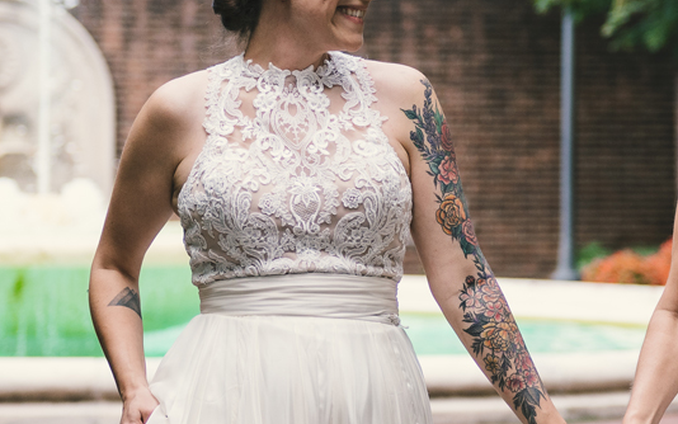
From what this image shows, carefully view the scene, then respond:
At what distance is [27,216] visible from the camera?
1247cm

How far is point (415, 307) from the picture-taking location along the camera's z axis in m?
13.1

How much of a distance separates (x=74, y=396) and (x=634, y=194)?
11184mm

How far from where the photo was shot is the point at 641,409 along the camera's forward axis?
103 inches

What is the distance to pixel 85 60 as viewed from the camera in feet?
59.7

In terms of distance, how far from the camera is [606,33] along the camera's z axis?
14.3 m

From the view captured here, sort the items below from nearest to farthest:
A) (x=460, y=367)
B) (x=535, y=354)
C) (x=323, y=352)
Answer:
(x=323, y=352)
(x=460, y=367)
(x=535, y=354)

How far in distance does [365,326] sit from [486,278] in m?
0.32

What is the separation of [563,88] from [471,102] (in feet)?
4.86

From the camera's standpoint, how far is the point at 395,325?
107 inches

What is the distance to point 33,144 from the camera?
18.2 meters

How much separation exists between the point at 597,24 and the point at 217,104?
50.9 feet

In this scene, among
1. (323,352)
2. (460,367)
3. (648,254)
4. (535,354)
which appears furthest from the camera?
(648,254)

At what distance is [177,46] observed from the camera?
18.1 m

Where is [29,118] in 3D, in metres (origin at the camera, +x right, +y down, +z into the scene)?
(-3.93, -1.20, 18.25)

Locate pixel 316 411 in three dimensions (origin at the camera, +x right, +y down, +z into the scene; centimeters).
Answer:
(-4, 36, 256)

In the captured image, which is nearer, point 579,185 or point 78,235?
point 78,235

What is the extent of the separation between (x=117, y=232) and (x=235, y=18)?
49 cm

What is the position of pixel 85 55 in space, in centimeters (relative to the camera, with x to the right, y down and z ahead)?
(-322, -202, 1815)

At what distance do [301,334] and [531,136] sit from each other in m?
15.6

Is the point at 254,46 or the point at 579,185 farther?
the point at 579,185

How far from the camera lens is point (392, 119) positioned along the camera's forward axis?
2720 millimetres
